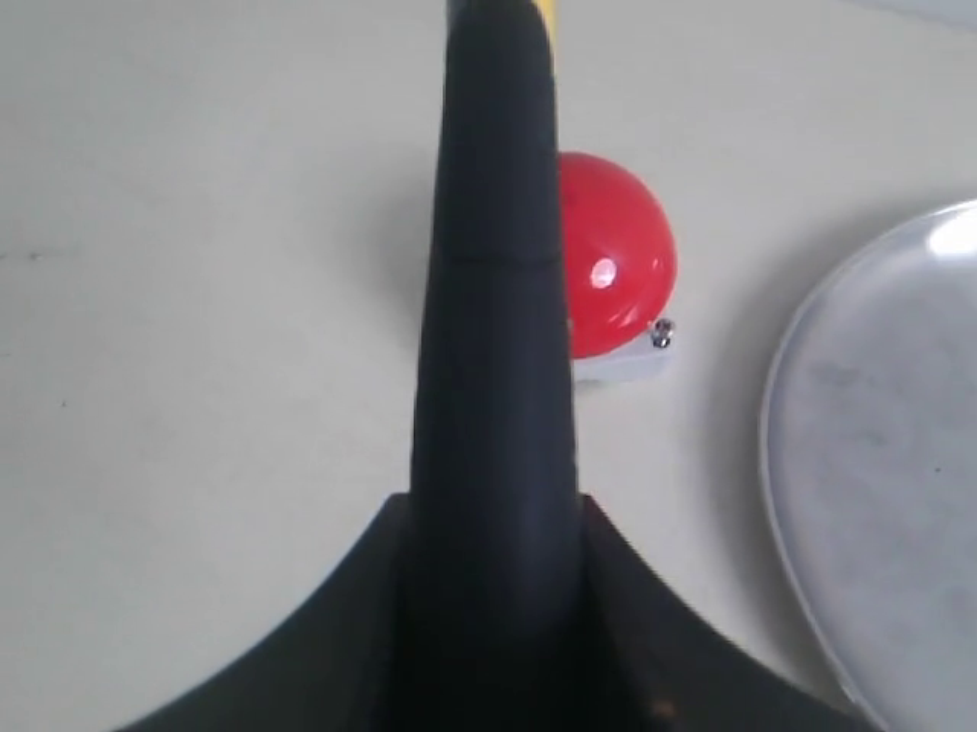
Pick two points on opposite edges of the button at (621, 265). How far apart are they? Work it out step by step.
Physical span ≈ 8.4 cm
Opposite edges: (614, 164), (630, 377)
Span in pixels = sqrt((630 - 614)^2 + (377 - 164)^2) = 214 px
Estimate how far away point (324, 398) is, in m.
0.33
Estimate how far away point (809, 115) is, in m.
0.37
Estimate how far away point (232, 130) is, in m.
0.42
